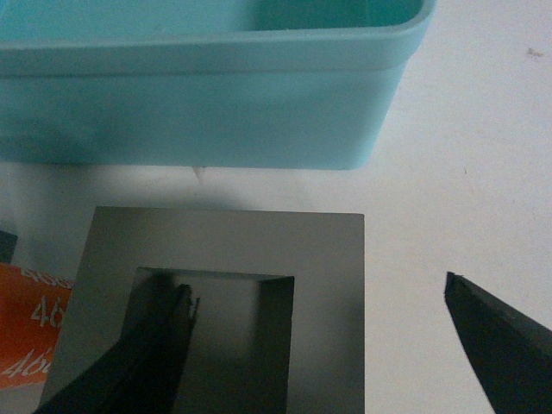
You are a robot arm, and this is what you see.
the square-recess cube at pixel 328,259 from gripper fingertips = 11 mm
